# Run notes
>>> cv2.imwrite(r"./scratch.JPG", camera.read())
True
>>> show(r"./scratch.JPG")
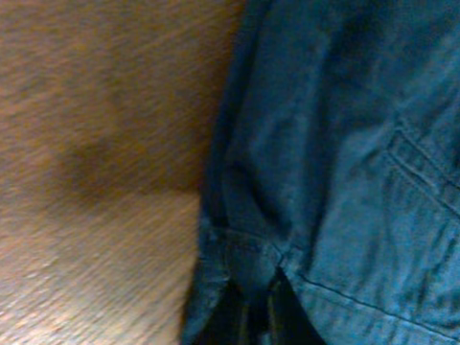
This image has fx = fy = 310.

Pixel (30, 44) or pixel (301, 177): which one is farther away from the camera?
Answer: pixel (301, 177)
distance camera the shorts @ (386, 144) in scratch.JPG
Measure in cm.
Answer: 12.5 centimeters
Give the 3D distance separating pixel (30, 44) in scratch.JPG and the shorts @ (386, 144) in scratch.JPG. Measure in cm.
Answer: 12.8 centimeters
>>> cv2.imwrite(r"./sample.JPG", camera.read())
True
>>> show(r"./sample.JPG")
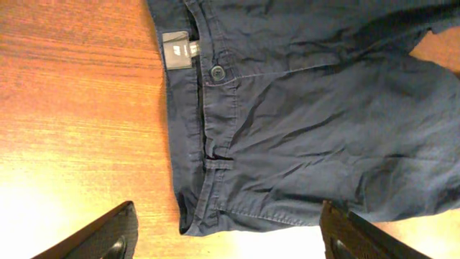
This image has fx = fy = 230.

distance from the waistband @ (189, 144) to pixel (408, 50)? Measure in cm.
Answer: 35.1 centimeters
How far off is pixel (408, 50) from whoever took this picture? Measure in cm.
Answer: 34.7 centimeters
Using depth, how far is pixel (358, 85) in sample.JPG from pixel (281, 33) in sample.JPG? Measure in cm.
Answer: 13.5 centimeters
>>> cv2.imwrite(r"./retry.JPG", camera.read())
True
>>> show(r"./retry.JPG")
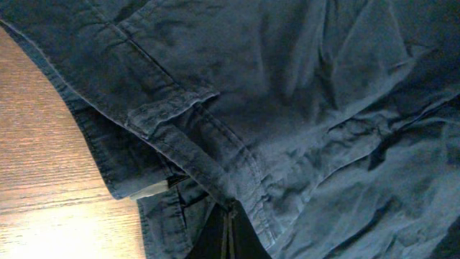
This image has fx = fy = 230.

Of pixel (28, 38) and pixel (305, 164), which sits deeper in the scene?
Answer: pixel (305, 164)
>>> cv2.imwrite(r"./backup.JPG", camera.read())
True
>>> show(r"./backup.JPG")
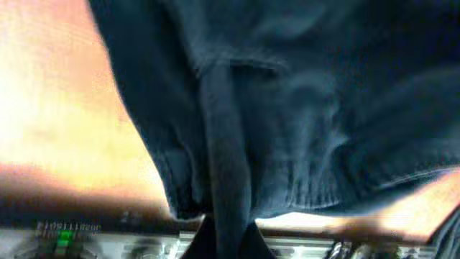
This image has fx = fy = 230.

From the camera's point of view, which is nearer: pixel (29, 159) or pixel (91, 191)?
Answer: pixel (29, 159)
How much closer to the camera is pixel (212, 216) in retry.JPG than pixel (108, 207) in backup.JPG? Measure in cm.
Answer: 12.6 centimeters
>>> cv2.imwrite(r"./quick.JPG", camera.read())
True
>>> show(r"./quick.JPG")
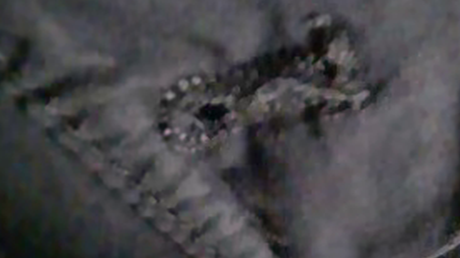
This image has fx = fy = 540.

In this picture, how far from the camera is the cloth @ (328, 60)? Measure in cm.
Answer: 7.8 centimeters
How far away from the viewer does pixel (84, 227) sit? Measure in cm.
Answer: 8.4 centimeters
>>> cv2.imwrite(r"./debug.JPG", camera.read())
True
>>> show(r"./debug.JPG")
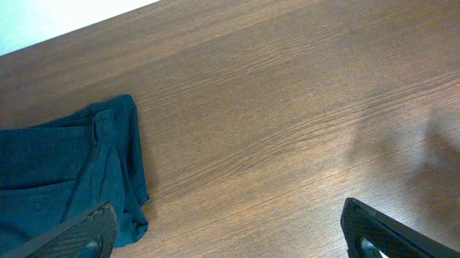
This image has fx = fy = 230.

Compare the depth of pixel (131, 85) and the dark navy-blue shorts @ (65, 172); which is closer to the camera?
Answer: the dark navy-blue shorts @ (65, 172)
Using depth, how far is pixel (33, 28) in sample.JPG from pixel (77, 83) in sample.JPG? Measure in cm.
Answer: 6.7 centimeters
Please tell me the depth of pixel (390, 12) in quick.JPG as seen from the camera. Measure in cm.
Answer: 7.6 centimeters
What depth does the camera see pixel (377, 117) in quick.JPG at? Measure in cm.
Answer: 8.5 centimeters
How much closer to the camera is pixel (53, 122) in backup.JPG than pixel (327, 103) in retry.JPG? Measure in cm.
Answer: 3.6 centimeters
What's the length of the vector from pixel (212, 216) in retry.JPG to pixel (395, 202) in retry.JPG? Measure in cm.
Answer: 25.1 centimeters
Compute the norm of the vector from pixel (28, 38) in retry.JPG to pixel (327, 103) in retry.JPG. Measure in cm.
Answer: 23.6 centimeters
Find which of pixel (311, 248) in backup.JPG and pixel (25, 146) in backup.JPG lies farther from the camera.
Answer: pixel (311, 248) in backup.JPG
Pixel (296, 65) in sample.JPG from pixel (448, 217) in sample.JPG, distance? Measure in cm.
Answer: 41.2 centimeters
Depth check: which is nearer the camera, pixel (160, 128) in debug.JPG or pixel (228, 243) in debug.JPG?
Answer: pixel (228, 243) in debug.JPG
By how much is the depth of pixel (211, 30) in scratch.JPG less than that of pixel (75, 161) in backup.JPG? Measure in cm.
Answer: 8.4 centimeters
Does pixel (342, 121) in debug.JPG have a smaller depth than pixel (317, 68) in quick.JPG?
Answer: no
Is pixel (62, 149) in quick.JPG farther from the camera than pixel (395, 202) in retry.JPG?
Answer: no
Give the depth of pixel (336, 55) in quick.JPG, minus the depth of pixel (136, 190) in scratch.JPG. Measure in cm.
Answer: -2.9 centimeters
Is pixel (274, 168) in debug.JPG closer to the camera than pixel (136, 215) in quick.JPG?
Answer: no
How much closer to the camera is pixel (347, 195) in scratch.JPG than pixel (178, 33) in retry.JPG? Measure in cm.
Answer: 6.2 centimeters
